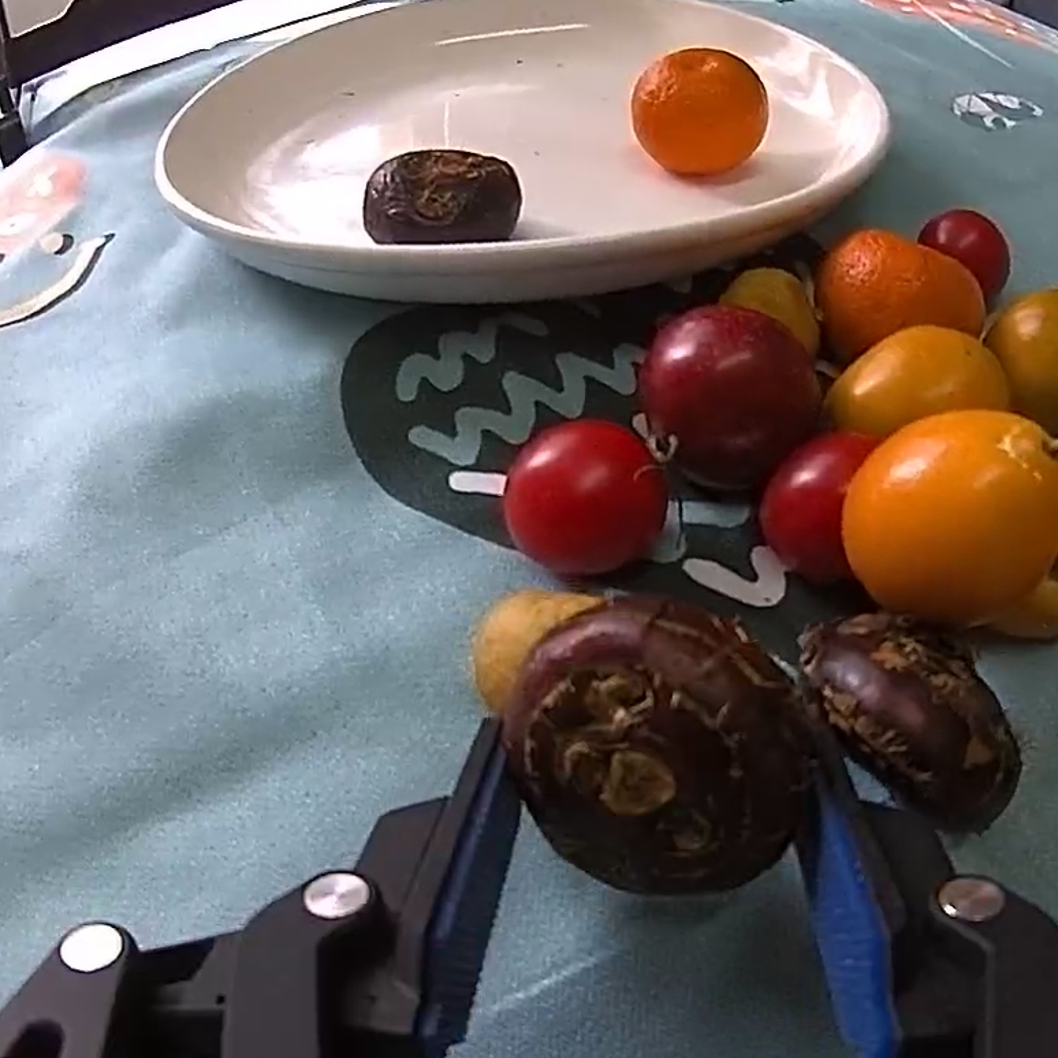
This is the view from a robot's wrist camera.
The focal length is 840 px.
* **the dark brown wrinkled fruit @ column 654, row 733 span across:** 4 cm
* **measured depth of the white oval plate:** 33 cm
